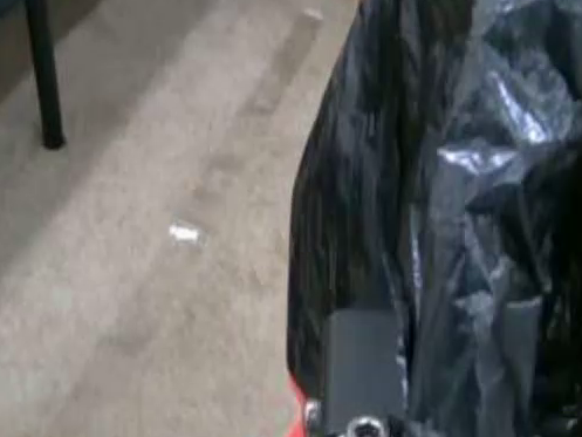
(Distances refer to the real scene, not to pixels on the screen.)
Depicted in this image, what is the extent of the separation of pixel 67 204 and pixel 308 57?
18.47 inches

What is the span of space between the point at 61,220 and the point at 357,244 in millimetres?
654

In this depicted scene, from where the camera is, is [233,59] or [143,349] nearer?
[143,349]

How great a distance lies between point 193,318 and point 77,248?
15.0cm

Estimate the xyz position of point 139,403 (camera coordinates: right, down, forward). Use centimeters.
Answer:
(-15.4, 14.2, 59.0)

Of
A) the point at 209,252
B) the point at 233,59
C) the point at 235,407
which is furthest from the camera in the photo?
the point at 233,59

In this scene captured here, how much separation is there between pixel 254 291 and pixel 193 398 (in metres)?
0.138

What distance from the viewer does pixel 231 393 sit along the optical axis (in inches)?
24.20

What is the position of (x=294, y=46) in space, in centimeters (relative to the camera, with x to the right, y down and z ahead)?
(0.8, -22.7, 104.2)

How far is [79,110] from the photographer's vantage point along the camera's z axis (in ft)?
2.729

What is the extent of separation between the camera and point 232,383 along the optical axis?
0.622m

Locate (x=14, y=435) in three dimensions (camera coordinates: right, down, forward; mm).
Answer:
(-259, 153, 548)

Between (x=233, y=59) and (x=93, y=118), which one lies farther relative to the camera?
(x=233, y=59)

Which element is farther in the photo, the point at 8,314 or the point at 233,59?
the point at 233,59

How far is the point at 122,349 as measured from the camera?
62.2 cm

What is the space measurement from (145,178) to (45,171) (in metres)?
0.119

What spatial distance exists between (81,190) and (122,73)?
8.19 inches

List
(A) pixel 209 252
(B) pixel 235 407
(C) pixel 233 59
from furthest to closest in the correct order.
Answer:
(C) pixel 233 59 > (A) pixel 209 252 > (B) pixel 235 407

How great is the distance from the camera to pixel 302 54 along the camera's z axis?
3.385 feet

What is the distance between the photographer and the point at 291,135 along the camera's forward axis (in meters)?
0.889

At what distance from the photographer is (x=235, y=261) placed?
724 mm

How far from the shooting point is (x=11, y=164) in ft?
2.452

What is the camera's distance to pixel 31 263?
665 mm
